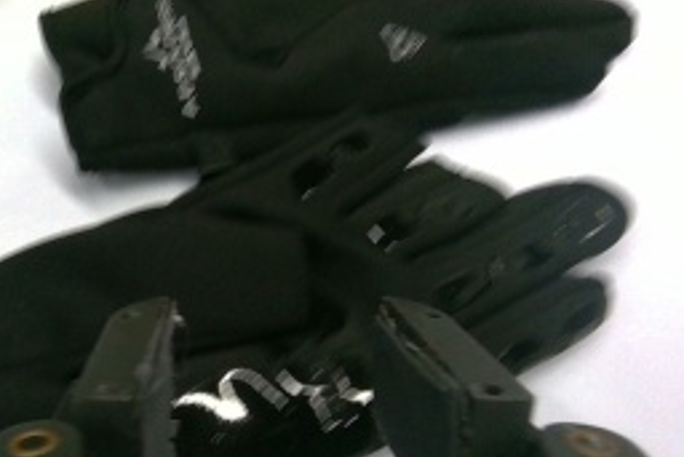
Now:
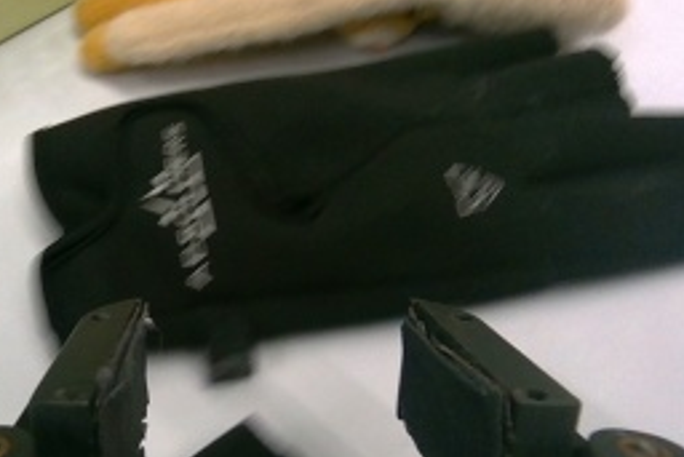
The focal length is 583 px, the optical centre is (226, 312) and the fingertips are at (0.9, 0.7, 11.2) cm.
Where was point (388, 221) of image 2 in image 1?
[338, 65]
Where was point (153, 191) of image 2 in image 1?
[151, 44]
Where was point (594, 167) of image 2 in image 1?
[495, 28]
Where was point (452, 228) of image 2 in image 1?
[387, 70]
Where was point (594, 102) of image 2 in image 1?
out of view
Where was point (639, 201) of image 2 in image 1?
[529, 52]
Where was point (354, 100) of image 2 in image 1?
out of view
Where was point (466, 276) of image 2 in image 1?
[398, 107]
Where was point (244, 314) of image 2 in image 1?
[227, 138]
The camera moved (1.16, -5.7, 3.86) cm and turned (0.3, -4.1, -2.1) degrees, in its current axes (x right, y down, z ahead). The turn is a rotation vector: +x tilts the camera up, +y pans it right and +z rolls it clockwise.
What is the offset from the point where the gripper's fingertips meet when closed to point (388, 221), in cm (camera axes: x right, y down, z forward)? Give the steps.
Same point in image 1: (338, 65)
Lens distortion: small
Without the rotation = (338, 65) rotated by (-0.3, 4.1, 2.1) degrees = (391, 70)
Parallax in y = 70 - 221 = -151 px
Pixels from centre = 70 - 312 = -242 px
Depth = (focal length × move down - pixels from centre × move ahead) / parallax = (583 × (-5.7) - (-242) × 3.86) / (-151) = (-3323.1 - (-934.12)) / (-151) = -2388.98 / (-151) = 15.8 cm
Right of the camera = (x - centre x) × depth / focal length = (388 - 226) × 15.8 / 583 = 4.4 cm
Down from the camera = (y - centre y) × depth / focal length = (221 - 312) × 15.8 / 583 = -2.5 cm
From the fingertips = (right, down, depth) - fingertips = (4.4, -2.5, 15.8) - (0.9, 0.7, 11.2) = (3.5, -3.2, 4.6) cm
If I closed now, would that point be between the fingertips? no
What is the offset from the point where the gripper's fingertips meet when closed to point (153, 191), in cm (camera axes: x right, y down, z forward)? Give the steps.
Same point in image 1: (151, 44)
Lens distortion: small
Without the rotation = (151, 44) rotated by (-0.3, 4.1, 2.1) degrees = (203, 47)
Parallax in y = 47 - 191 = -144 px
Pixels from centre = 47 - 312 = -265 px
Depth = (focal length × move down - pixels from centre × move ahead) / parallax = (583 × (-5.7) - (-265) × 3.86) / (-144) = (-3323.1 - (-1022.9)) / (-144) = -2300.2 / (-144) = 16.0 cm
Right of the camera = (x - centre x) × depth / focal length = (153 - 226) × 16.0 / 583 = -2.0 cm
Down from the camera = (y - centre y) × depth / focal length = (191 - 312) × 16.0 / 583 = -3.3 cm
From the fingertips = (right, down, depth) - fingertips = (-2.0, -3.3, 16.0) - (0.9, 0.7, 11.2) = (-2.9, -4.0, 4.8) cm
If I closed now, would that point be between the fingertips? no
